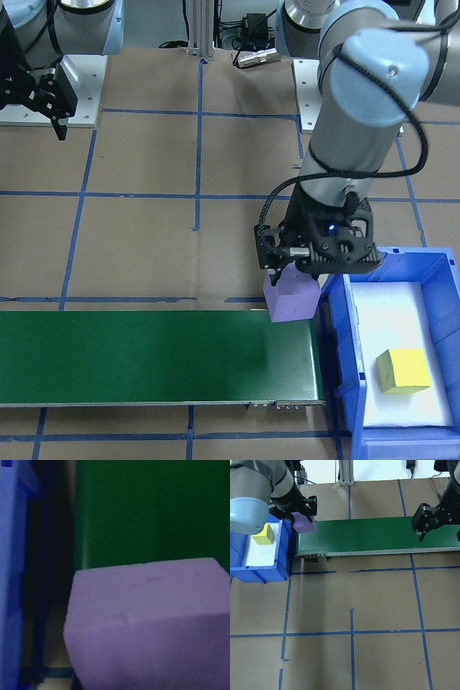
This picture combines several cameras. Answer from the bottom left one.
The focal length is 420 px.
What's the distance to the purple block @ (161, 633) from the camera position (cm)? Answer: Close to 13.2 cm.
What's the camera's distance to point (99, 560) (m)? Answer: Its depth is about 0.342 m.
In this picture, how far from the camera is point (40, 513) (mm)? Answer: That's 409 mm.
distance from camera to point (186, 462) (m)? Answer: Point (186, 462) sits about 0.340 m away.
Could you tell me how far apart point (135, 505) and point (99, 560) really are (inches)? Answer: Approximately 2.1 in.
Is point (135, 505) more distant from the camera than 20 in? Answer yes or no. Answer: no
